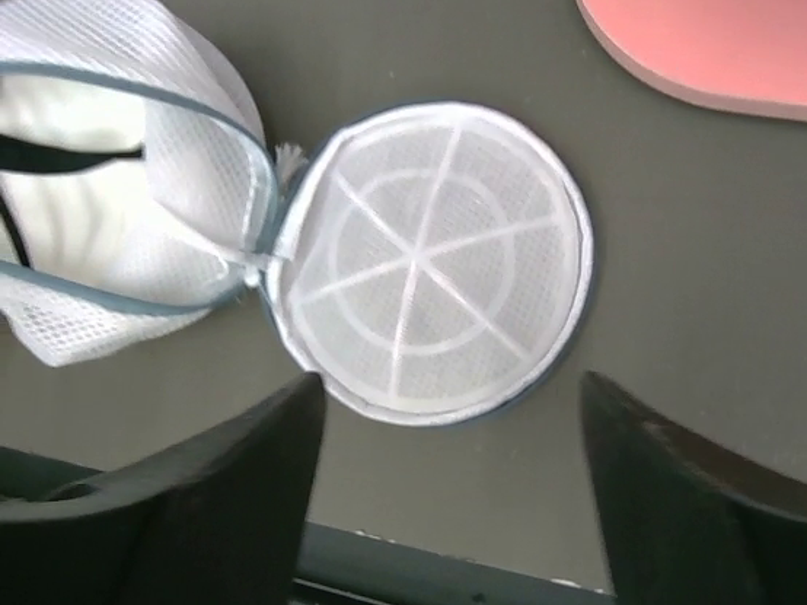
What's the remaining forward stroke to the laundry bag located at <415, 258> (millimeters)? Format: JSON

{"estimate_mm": 114}

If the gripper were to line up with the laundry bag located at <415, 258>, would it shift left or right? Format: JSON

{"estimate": "left"}

